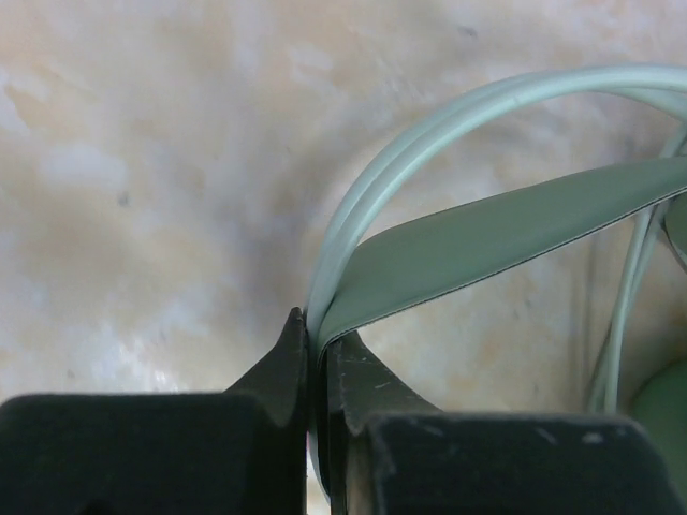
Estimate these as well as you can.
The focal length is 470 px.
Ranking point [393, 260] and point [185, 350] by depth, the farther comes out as point [185, 350].
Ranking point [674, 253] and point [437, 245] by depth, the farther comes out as point [674, 253].
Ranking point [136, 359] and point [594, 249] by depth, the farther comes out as point [594, 249].
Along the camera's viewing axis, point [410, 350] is 0.182 m out.
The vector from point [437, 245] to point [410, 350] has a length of 0.070 m.
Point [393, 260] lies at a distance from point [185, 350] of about 0.086 m.
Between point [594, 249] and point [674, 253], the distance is 0.039 m.
